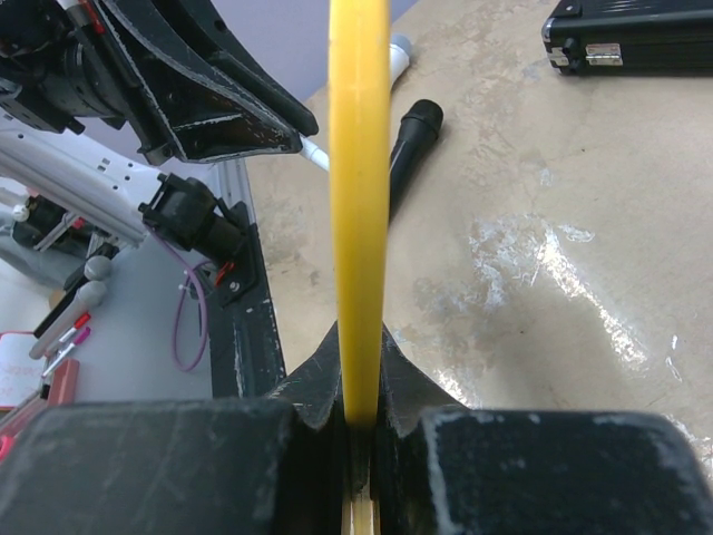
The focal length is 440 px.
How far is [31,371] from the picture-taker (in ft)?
4.643

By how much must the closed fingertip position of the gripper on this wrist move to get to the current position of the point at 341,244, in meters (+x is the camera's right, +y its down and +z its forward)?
(-0.002, -0.022, -0.087)

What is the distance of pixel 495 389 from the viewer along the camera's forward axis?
0.351 m

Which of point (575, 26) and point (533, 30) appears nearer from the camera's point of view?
point (575, 26)

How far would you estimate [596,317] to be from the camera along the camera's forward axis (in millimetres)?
333

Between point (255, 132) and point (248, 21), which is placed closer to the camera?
point (255, 132)

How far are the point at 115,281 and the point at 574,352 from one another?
86.6 cm

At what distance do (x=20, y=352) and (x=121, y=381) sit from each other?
1084 mm

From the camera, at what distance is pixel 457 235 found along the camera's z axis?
17.63 inches

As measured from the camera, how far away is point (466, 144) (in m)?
0.502

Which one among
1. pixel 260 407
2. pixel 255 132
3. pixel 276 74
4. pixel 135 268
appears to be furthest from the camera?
pixel 135 268

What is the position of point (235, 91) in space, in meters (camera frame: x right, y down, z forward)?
(-0.068, -0.095, 0.227)

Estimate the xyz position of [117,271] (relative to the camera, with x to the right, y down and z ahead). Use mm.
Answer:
(-515, -7, 904)

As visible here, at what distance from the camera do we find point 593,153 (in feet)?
1.318

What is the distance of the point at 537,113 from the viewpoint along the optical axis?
0.464 metres

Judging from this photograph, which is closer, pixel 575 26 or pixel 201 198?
pixel 575 26

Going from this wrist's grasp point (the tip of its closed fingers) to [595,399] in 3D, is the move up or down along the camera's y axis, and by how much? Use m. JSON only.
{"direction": "down", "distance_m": 0.070}

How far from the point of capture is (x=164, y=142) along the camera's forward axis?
0.843 ft

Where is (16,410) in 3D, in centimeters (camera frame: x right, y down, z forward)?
(-66.2, 25.8, 82.0)

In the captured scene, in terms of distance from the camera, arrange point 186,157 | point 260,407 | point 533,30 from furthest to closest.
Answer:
point 533,30 > point 186,157 > point 260,407

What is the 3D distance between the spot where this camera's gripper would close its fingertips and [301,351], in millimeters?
351

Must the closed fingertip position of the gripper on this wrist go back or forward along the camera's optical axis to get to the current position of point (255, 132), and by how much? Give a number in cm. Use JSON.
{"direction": "forward", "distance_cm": 9.4}

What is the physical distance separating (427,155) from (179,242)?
1.127 ft

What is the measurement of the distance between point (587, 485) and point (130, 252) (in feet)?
3.323

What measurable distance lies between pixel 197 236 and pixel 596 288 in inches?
19.35

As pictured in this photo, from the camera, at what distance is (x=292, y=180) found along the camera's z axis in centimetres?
68.8
